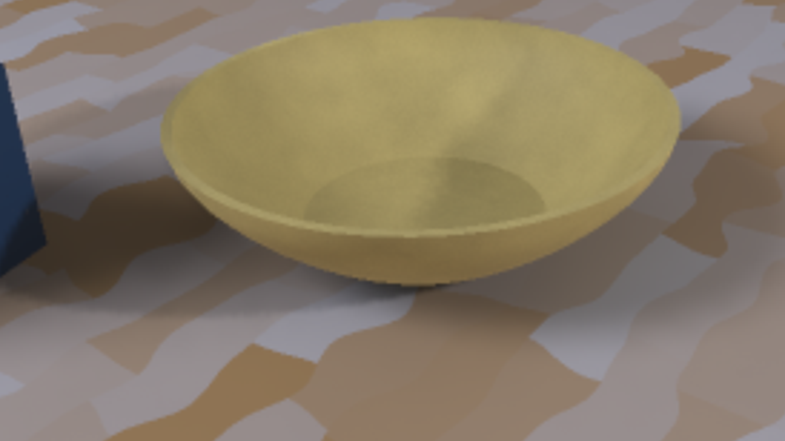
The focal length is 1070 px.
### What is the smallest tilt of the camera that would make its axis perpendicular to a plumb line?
approx. 30 deg

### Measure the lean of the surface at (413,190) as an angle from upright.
approx. 90 deg

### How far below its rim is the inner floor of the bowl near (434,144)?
approx. 3.7 centimetres

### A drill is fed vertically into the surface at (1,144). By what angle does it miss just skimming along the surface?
approx. 0 deg

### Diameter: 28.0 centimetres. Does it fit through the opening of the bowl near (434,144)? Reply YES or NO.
NO

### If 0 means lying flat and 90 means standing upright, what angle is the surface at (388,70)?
approx. 49 deg

